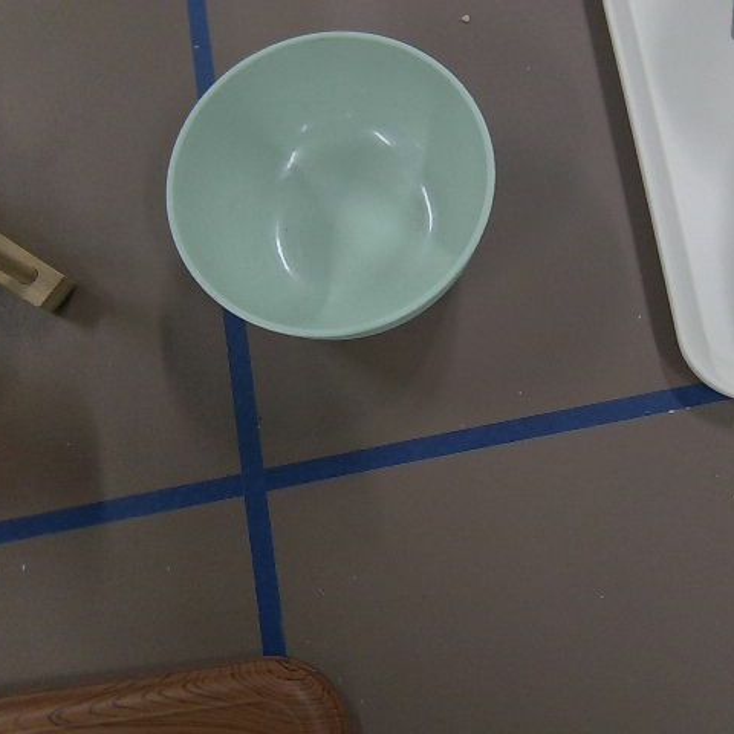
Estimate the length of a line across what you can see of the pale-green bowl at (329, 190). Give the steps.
True size ≈ 13.4 cm
Opposite edges: (167, 185), (493, 185)
Apparent size = 493 - 167 = 326 px
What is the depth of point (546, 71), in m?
0.355
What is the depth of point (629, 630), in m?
0.301
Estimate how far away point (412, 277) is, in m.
0.328
